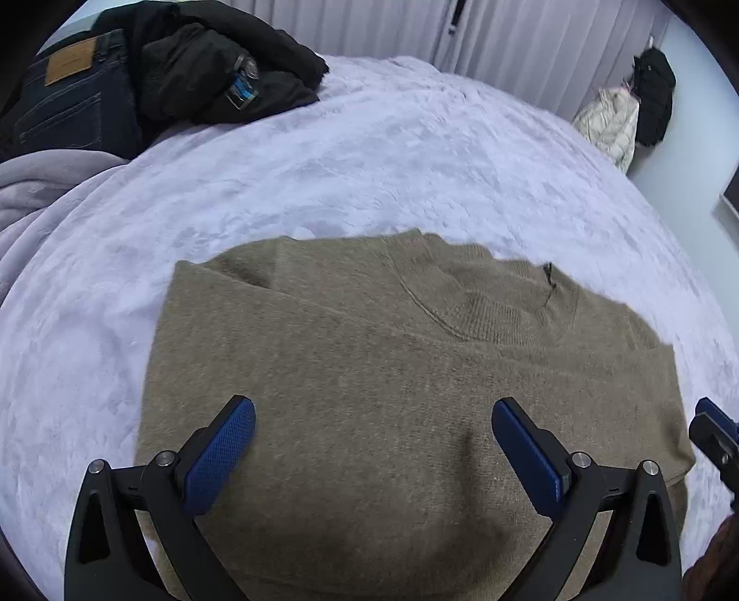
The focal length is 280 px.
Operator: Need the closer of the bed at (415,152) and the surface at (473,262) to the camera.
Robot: the surface at (473,262)
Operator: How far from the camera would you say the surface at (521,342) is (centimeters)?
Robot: 17.2 centimeters
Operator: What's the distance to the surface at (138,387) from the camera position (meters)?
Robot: 0.120 meters
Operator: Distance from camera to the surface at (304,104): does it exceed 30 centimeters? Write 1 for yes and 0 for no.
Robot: 1
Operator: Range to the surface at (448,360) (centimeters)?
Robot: 15.0 centimeters
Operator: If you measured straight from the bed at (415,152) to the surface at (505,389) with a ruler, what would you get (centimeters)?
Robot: 28.0 centimeters
